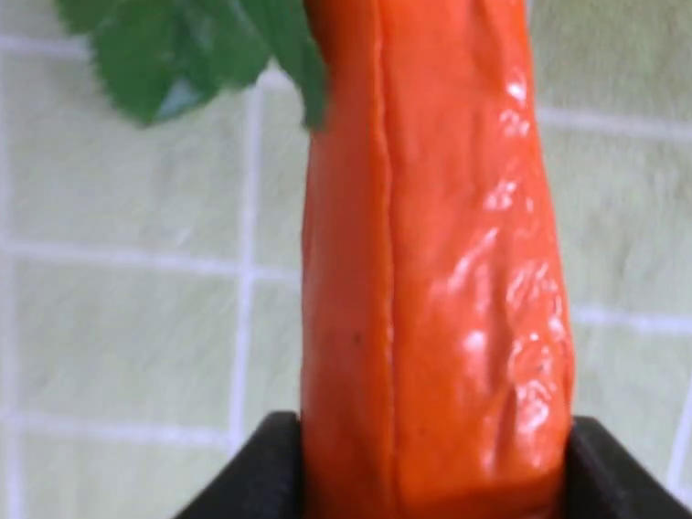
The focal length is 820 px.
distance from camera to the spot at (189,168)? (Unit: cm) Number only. 16.5
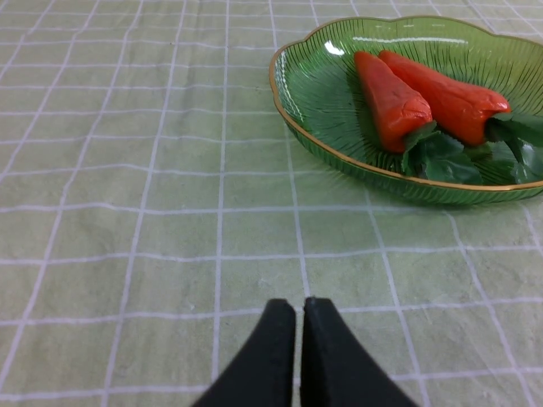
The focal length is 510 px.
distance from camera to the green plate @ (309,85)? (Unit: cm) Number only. 41.4
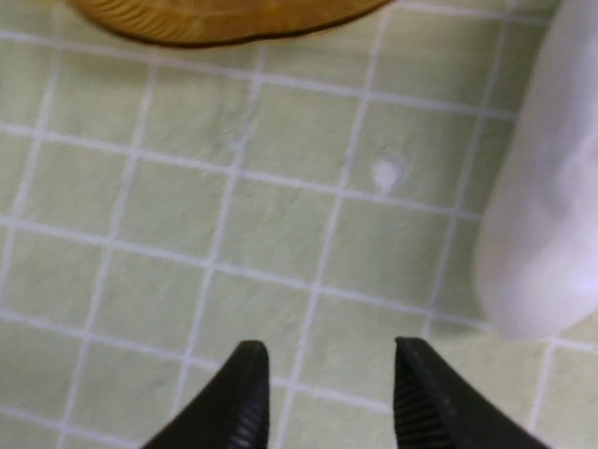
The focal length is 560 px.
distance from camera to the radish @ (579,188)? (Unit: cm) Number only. 17.4
